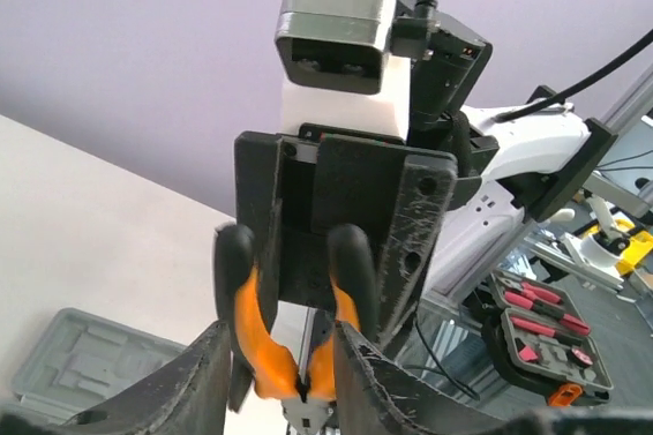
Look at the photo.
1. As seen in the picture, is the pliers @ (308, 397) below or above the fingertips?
below
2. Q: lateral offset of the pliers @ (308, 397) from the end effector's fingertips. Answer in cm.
right 1.2 centimeters
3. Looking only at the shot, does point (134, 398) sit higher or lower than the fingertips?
lower
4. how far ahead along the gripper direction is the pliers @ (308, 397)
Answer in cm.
about 1.2 centimeters
